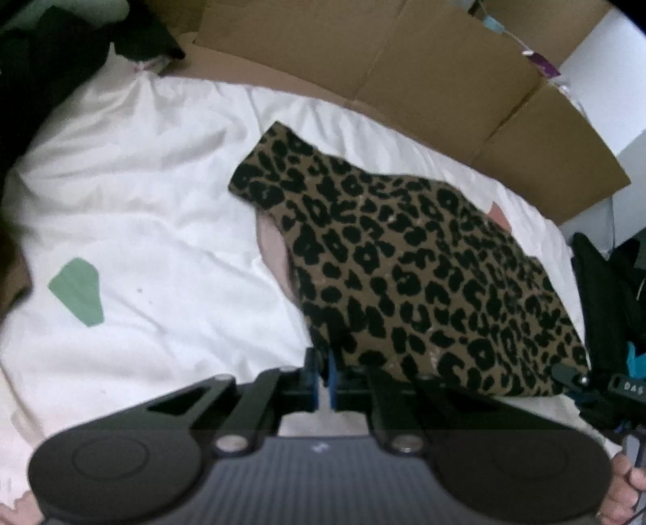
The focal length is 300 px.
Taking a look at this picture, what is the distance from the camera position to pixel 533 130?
12.34 inches

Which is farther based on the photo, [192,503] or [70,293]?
[70,293]

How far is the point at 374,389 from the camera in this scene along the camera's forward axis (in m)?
0.09

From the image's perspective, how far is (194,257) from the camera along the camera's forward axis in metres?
0.21

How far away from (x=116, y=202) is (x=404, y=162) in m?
0.30

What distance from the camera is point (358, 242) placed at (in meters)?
0.23

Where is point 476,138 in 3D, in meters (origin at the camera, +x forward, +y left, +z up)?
(0.374, -0.235, 0.227)

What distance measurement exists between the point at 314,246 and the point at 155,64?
335 mm

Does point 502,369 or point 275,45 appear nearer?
point 502,369

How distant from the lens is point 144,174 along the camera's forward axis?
22.0 cm

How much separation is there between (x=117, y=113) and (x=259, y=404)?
336 millimetres

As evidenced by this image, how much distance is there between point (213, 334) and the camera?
0.20m

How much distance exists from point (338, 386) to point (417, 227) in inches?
7.52

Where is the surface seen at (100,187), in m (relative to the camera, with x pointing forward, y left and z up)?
(0.201, 0.197, 0.089)

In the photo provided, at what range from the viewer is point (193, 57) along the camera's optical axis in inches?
12.00

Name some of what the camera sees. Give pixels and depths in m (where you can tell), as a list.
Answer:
- white bedsheet (141, 182): 0.217 m
- leopard-print garment (424, 275)

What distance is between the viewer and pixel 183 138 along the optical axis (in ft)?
0.82

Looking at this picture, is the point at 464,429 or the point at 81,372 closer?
the point at 464,429
